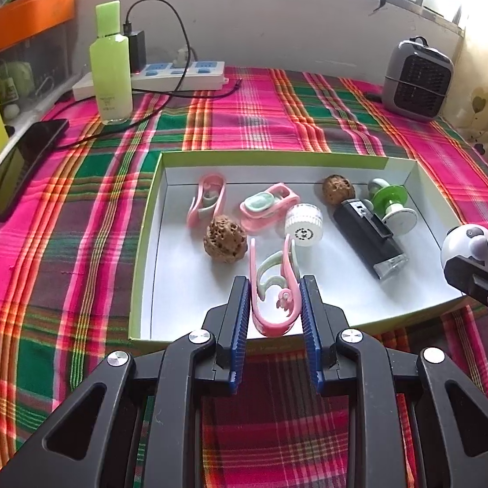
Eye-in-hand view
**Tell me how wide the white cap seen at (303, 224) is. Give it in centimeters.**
It measures about 2.6 cm.

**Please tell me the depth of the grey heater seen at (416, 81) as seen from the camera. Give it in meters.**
The grey heater seen at (416, 81) sits about 0.357 m away.

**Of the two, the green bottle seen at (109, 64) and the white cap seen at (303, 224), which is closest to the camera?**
The closer one is the white cap.

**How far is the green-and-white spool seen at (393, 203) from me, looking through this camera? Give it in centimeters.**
Depth: 20.7 cm.

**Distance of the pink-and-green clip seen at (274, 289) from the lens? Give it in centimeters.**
Somewhere near 11.8 cm.

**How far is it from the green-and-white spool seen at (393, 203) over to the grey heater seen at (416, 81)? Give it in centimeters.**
About 29.0 cm apart.

